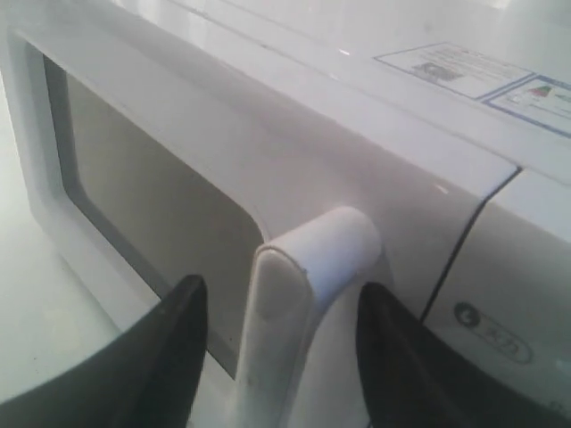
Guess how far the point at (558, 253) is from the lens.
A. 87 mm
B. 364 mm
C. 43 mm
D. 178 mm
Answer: A
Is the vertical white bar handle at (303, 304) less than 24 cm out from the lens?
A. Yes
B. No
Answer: A
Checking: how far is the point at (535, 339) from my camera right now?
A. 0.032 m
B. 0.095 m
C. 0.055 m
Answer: B
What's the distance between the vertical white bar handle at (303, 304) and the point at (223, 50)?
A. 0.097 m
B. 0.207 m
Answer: A
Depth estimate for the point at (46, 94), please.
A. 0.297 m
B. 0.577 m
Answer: A
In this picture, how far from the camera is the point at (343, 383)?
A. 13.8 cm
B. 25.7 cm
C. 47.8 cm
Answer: A
